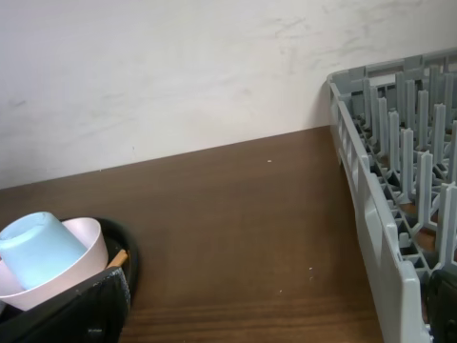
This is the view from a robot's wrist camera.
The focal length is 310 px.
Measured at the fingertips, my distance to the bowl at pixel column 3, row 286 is 38 cm.
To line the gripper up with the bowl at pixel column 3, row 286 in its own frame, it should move 29 cm left and 18 cm down.
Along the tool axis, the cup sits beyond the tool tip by 19 cm.
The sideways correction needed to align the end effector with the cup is 25 cm left.
